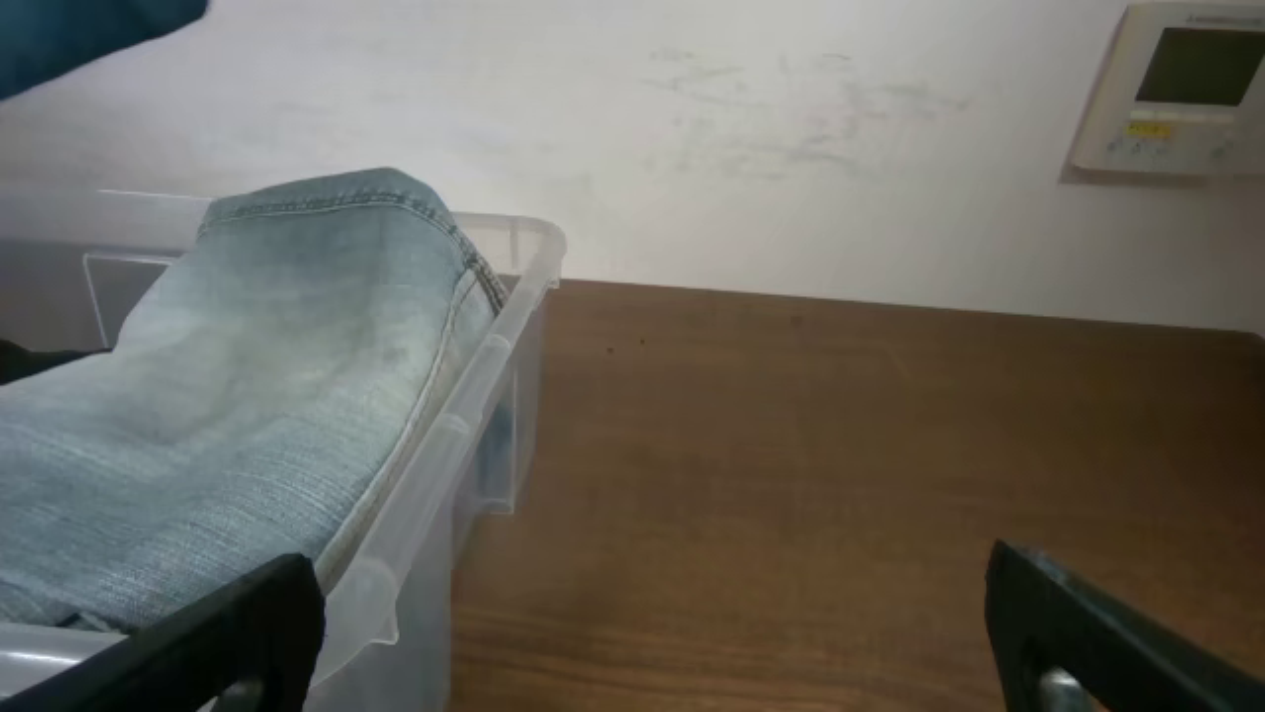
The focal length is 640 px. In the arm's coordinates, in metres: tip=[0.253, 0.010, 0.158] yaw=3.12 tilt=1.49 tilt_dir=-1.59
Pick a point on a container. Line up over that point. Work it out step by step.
Container: pixel (89, 240)
Where the gripper would land: below the picture
Gap right in the picture ≈ -0.315 m
Gap up in the picture ≈ 0.288 m
Picture right, in the arm's axes = (cos(yaw), sin(yaw)) = (cos(3.12), sin(3.12)) = (-1.000, 0.022)
Picture up, in the arm's axes = (-sin(yaw), cos(yaw)) = (-0.022, -1.000)
Move = gap right × picture right + gap up × picture up = -0.315 × (-1.000, 0.022) + 0.288 × (-0.022, -1.000) = (0.309, -0.295) m
New position = tip + move = (0.253, 0.010) + (0.309, -0.295) = (0.562, -0.285) m
Distance to move = √(0.309² + (-0.295)²) = 0.427 m
Lined up before the move (within 0.02 m)? 0.427 ≥ 0.02, so no
